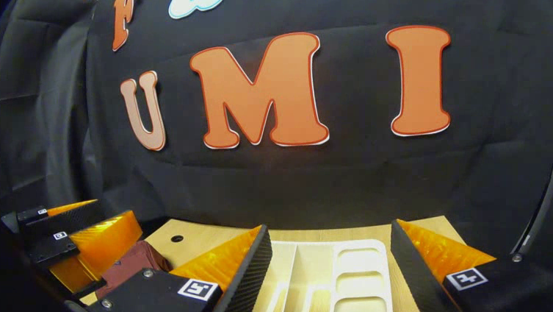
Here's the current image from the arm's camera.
**Tell me how far into the scene the spot at x=129, y=96 sits, measured from the camera.**
From where the picture was taken, the spot at x=129, y=96 is about 765 mm away.

**Need to know if the bookshelf seen at x=347, y=288 is further from the camera than the spot at x=370, y=211.**
No

**Need the closer of the spot at x=224, y=238 and the spot at x=521, y=160 to the camera.**
For the spot at x=224, y=238 versus the spot at x=521, y=160, closer to the camera is the spot at x=521, y=160.

**Could you tell me how far apart the spot at x=224, y=238 and the bookshelf seen at x=347, y=288 really are?**
In the real scene, the spot at x=224, y=238 and the bookshelf seen at x=347, y=288 are separated by 568 mm, point to point.

